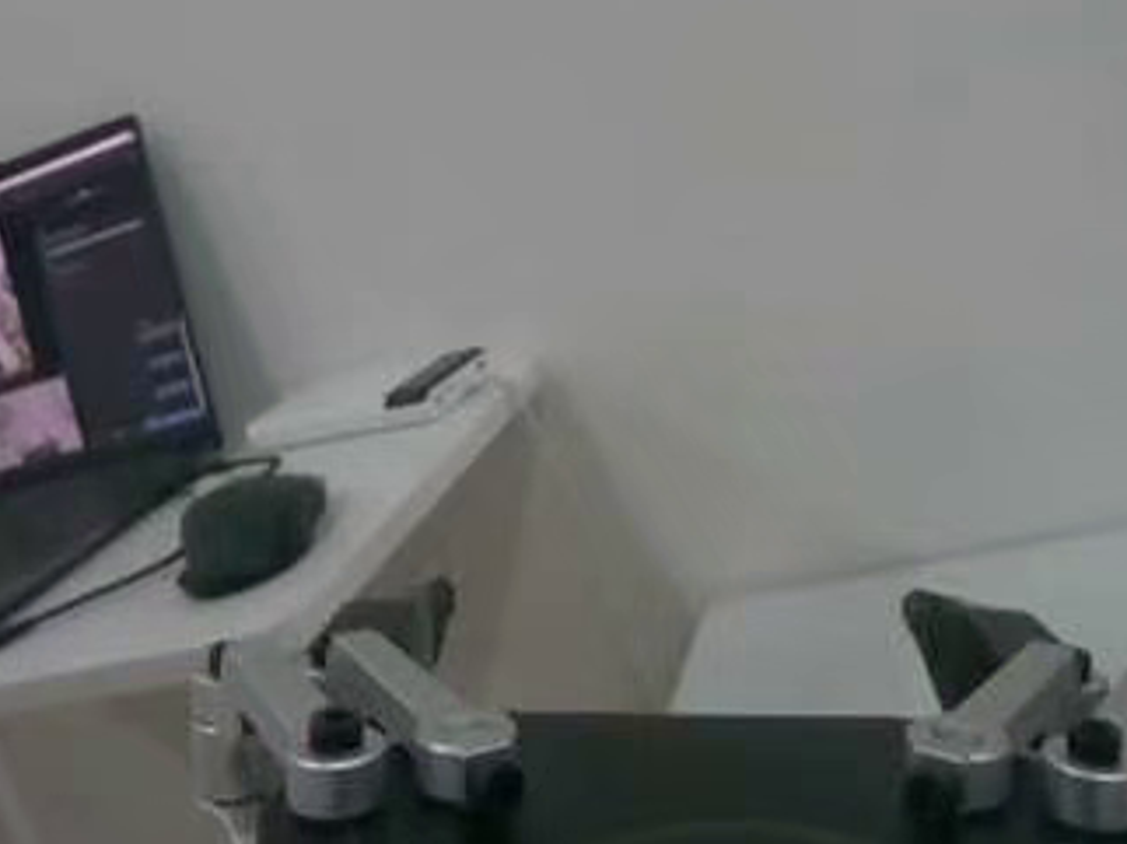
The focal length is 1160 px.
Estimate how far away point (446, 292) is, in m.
0.82
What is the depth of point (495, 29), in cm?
75.9
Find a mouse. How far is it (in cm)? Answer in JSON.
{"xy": [250, 523], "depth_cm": 56.7}
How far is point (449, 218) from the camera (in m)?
0.80
